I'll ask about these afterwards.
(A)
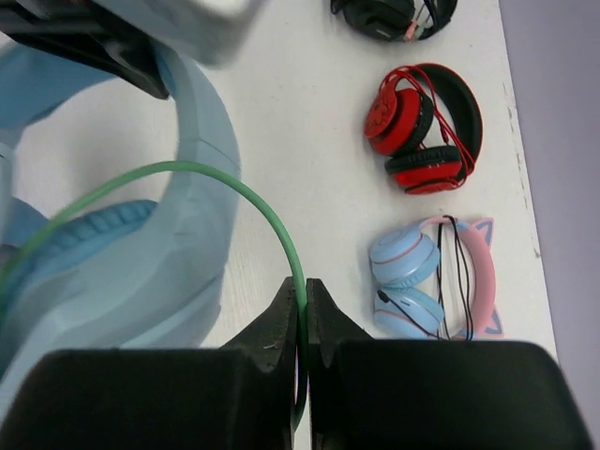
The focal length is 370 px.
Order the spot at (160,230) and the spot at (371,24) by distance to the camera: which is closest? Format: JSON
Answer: {"answer": "spot at (160,230)"}
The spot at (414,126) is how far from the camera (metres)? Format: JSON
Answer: {"answer_m": 0.423}
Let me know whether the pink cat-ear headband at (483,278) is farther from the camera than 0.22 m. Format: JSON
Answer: {"answer": true}
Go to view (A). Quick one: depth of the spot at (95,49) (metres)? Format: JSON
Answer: {"answer_m": 0.169}
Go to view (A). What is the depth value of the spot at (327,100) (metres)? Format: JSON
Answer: {"answer_m": 0.479}
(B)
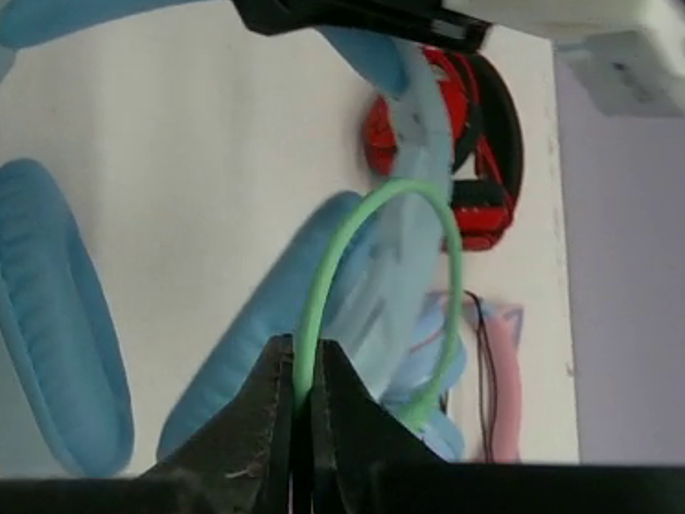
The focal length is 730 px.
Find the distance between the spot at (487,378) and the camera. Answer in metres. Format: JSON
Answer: {"answer_m": 0.652}
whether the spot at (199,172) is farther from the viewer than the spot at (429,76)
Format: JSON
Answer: {"answer": true}
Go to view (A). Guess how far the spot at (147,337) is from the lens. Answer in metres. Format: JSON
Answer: {"answer_m": 0.135}
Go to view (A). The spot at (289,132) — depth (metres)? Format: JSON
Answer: {"answer_m": 0.459}
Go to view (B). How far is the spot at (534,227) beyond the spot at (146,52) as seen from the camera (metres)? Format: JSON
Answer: {"answer_m": 0.276}
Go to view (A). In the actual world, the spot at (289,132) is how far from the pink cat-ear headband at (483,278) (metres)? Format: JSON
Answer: {"answer_m": 0.341}
